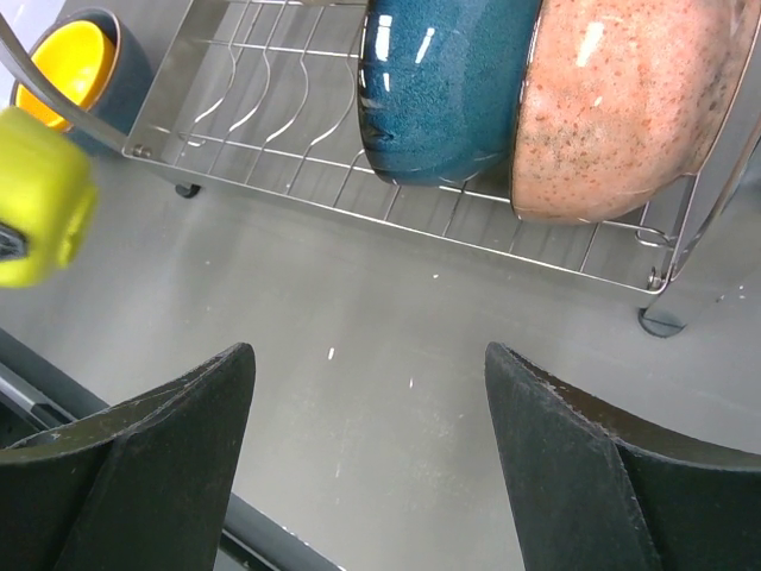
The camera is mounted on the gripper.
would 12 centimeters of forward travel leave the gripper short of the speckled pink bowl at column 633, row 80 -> no
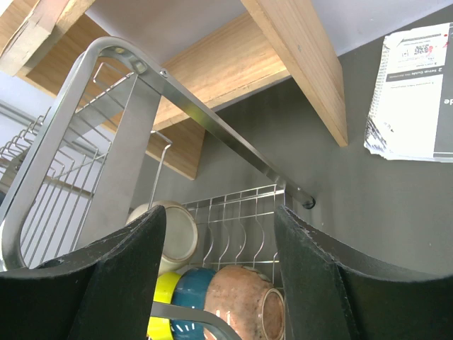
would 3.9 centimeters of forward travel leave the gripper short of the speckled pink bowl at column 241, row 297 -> no
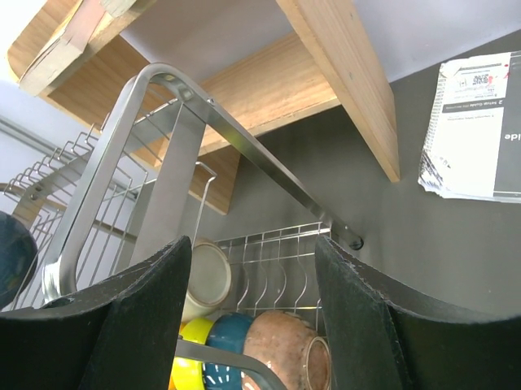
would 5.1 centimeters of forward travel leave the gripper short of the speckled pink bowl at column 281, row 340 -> no
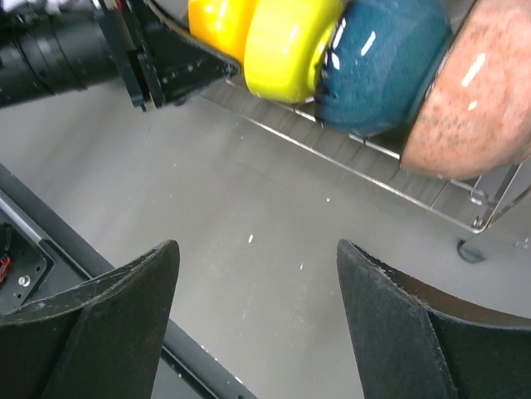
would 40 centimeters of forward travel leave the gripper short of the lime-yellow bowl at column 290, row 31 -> no
